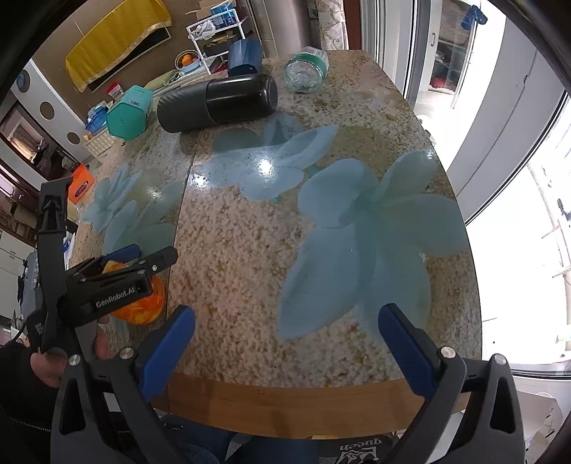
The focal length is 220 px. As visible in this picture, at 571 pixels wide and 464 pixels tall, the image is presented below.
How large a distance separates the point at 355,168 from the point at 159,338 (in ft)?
0.759

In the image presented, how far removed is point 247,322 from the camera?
18.8 cm

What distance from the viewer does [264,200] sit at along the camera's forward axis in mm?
229

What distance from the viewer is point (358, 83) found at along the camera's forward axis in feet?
0.932

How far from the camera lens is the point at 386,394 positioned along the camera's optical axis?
0.141 m

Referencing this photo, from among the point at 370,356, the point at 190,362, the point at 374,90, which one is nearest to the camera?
the point at 370,356

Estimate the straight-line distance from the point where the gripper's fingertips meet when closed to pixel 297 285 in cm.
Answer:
6.3

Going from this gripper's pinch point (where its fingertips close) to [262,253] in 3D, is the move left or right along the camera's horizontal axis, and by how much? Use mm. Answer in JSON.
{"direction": "left", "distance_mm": 26}

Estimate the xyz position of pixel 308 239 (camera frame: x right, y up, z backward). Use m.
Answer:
(0.019, 0.003, -0.205)

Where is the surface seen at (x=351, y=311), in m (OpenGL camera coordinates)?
(0.054, -0.058, -0.176)

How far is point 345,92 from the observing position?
277mm

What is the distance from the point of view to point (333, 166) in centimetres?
22.9

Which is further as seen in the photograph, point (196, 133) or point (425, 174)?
point (196, 133)

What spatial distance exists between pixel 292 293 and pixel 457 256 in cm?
16.9

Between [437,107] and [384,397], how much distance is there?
190.8 cm

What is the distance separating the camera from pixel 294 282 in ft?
0.633

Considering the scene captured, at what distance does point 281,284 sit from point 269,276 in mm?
14

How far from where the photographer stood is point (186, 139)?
302mm

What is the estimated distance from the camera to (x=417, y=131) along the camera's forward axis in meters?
0.230

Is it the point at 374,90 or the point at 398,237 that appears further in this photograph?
the point at 374,90

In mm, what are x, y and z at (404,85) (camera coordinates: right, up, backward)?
(486, 660, -645)

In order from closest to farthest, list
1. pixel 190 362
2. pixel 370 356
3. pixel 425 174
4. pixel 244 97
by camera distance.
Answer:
pixel 370 356 < pixel 190 362 < pixel 425 174 < pixel 244 97

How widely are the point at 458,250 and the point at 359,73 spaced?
34.3 cm

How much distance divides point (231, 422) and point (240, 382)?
4.9cm

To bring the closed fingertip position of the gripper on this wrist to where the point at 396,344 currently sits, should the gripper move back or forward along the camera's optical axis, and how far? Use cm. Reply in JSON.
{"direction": "back", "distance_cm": 4.2}

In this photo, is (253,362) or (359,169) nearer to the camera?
(253,362)

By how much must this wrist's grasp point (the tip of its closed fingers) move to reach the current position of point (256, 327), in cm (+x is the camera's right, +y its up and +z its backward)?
(-3.0, -3.9, -5.6)
